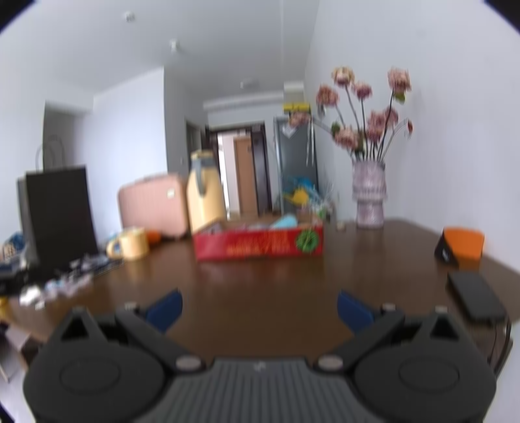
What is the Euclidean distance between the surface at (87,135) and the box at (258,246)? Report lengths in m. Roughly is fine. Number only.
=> 3.9
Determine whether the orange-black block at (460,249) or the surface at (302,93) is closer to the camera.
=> orange-black block at (460,249)
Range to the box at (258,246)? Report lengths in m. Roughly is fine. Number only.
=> 0.6
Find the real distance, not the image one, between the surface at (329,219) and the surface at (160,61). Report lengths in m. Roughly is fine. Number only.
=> 3.0
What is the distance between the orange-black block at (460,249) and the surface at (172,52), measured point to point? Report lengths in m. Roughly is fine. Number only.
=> 3.2
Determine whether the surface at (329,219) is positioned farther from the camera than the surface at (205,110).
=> No.
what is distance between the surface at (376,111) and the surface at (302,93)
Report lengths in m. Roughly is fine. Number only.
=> 3.1
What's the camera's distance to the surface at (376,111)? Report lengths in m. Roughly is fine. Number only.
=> 1.0
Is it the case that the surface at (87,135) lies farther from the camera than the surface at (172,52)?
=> Yes.
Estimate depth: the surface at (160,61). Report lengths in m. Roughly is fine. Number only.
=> 2.4
